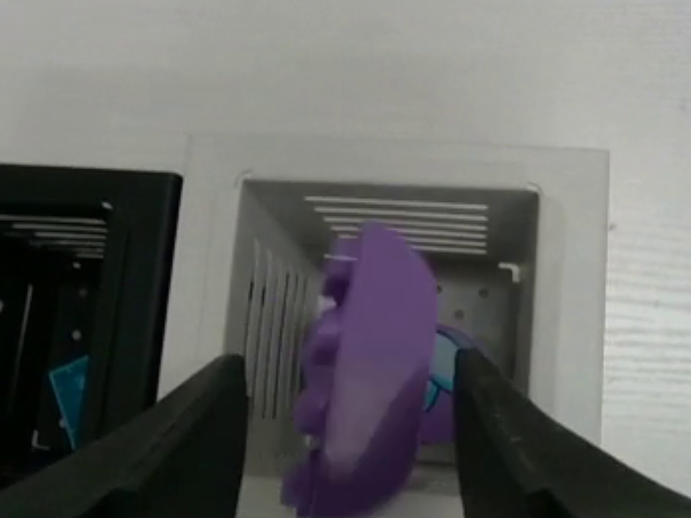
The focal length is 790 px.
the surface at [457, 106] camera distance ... 33.2 cm
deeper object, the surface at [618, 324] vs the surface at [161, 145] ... the surface at [161, 145]
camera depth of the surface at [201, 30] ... 36.0 cm
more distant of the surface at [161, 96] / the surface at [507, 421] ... the surface at [161, 96]
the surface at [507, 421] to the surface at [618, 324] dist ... 21.7 cm
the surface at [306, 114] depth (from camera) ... 34.3 cm
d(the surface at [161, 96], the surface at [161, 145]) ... 2.4 cm
